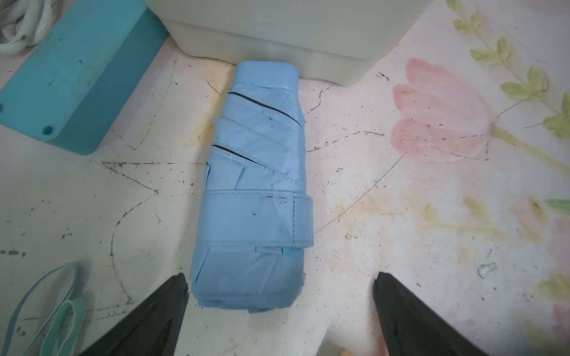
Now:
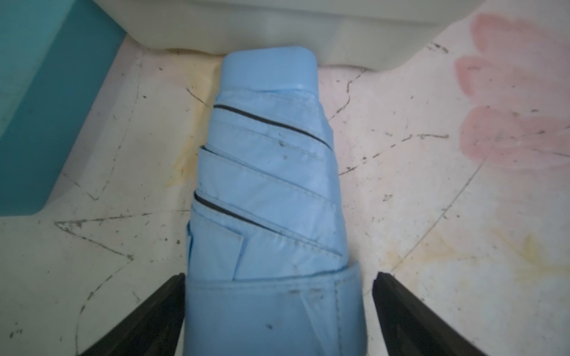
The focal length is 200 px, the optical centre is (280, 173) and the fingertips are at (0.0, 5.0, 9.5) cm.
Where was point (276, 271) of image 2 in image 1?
[260, 186]
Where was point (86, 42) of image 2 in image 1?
[143, 41]
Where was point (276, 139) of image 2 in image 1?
[267, 115]
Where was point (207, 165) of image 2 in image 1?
[223, 126]
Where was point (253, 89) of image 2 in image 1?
[255, 85]
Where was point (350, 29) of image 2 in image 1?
[319, 57]
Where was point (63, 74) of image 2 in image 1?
[126, 60]
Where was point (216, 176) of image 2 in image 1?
[228, 132]
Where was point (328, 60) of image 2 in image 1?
[307, 74]
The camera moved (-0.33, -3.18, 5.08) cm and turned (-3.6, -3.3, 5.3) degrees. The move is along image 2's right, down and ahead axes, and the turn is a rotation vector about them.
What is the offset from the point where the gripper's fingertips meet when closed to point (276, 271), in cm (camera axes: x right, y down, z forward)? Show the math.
Match in image 1: (260, 186)
Lens distortion: small
Corrected for the turn = (260, 186) rotated by (3.6, 3.3, -5.3) degrees = (272, 175)
Parallax in y = 175 − 271 = -96 px
Pixels from centre = 175 − 173 = 2 px
Depth = (focal length × move down − pixels from centre × move ahead) ÷ parallax = (200 × (-3.18) − 2 × 5.08) ÷ (-96) = (-636 − 10.16) ÷ (-96) = -646.16 ÷ (-96) = 6.7 cm
Right of the camera ≈ -0.2 cm
Down from the camera ≈ 3.1 cm
From the fingertips = (right, down, depth) − fingertips = (-0.2, 3.1, 6.7) − (0.0, 5.0, 9.5) = (-0.2, -1.9, -2.8) cm
Would closing now pinch that exact spot? no
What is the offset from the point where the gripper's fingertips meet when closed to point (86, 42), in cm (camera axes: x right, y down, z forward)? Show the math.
Match in image 1: (143, 41)
Lens distortion: small
Corrected for the turn = (143, 41) rotated by (3.6, 3.3, -5.3) degrees = (142, 41)
Parallax in x = 142 − 86 = 56 px
Pixels from centre = 142 − 280 = -138 px
Depth = (focal length × move right − pixels from centre × move ahead) ÷ parallax = (200 × (-0.33) − (-138) × 5.08) ÷ 56 = (-66 − (-701.04)) ÷ 56 = 635.04 ÷ 56 = 11.3 cm
Right of the camera ≈ -11.0 cm
Down from the camera ≈ -7.0 cm
From the fingertips = (right, down, depth) − fingertips = (-11.0, -7.0, 11.3) − (0.0, 5.0, 9.5) = (-11.0, -12.0, 1.8) cm
Would closing now pinch that exact spot? no
